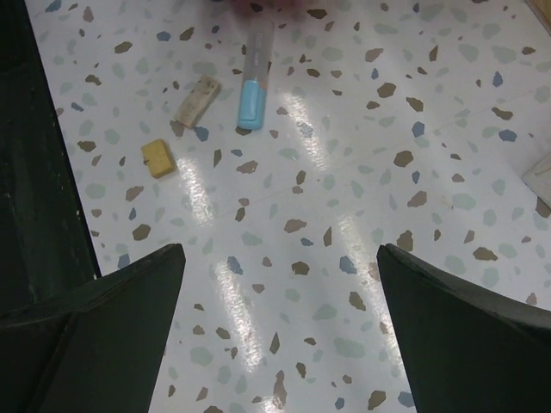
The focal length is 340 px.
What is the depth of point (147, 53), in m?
0.36
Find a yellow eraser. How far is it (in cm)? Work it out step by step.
Position in the image: (157, 158)
Edge pixels: (150, 143), (166, 174)
Span in pixels = sqrt((166 - 150)^2 + (174 - 143)^2) = 35 px
Physical span: about 3.5 cm
Depth = focal length * physical span / span in pixels = 340 * 3.5 / 35 = 34.0 cm
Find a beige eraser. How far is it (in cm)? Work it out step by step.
Position in the image: (196, 99)
Edge pixels: (181, 124), (214, 78)
Span in pixels = sqrt((214 - 181)^2 + (124 - 78)^2) = 57 px
Physical span: about 5.6 cm
Depth = focal length * physical span / span in pixels = 340 * 5.6 / 57 = 33.4 cm
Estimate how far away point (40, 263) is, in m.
0.32
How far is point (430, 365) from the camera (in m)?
0.10
